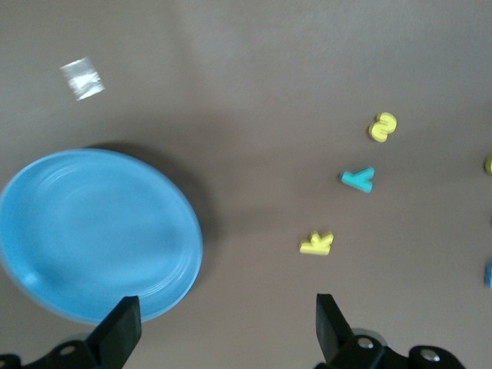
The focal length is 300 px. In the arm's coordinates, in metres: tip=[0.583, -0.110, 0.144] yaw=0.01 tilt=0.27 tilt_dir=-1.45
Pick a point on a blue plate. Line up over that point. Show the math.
Blue plate: pixel (98, 230)
Going straight down, the gripper lands at: (233, 195)
Error right in the image ≈ -0.144 m
Error up in the image ≈ -0.033 m
Image right, in the arm's axes = (cos(yaw), sin(yaw)) = (cos(0.01), sin(0.01)) = (1.000, 0.010)
Image up, in the arm's axes = (-sin(yaw), cos(yaw)) = (-0.010, 1.000)
Move = error right * image right + error up * image up = -0.144 * (1.000, 0.010) + (-0.033) * (-0.010, 1.000) = (-0.144, -0.034) m
Target = tip + move = (0.583, -0.110) + (-0.144, -0.034) = (0.439, -0.144) m
Distance to move = sqrt((-0.144)^2 + (-0.034)^2) = 0.148 m
Lined up before moving (within 0.02 m)? 0.148 >= 0.02, so no
